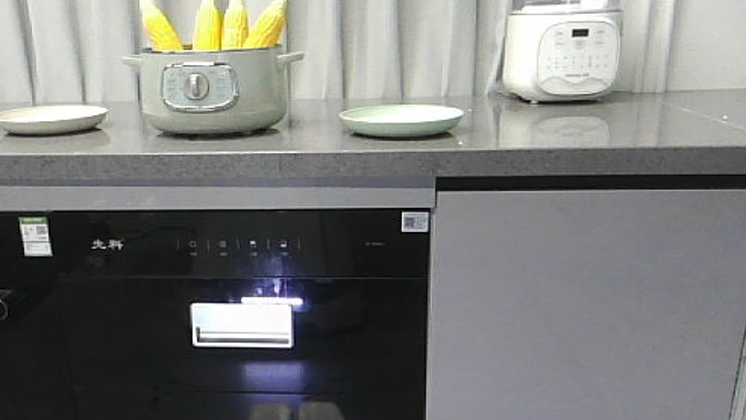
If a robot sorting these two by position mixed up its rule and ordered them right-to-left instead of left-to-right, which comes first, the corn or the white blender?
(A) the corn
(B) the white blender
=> B
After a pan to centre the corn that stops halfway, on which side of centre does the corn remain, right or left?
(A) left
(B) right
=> A
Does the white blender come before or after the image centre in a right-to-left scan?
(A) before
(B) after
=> A
